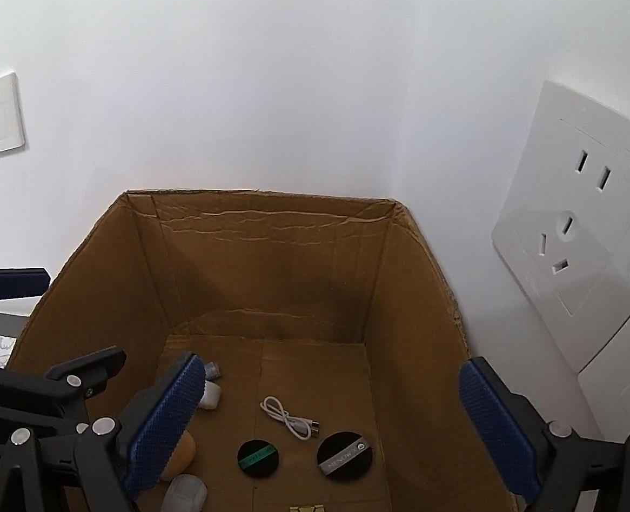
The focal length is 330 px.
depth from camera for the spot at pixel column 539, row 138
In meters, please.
About 0.111 meters
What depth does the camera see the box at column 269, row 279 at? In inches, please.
About 14.2 inches
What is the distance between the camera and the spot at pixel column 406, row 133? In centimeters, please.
About 28.0 centimeters
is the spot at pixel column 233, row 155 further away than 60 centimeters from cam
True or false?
False
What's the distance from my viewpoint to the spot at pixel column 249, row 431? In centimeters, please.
About 31.3 centimeters
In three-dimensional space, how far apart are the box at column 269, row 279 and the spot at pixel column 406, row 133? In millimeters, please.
About 205 millimeters
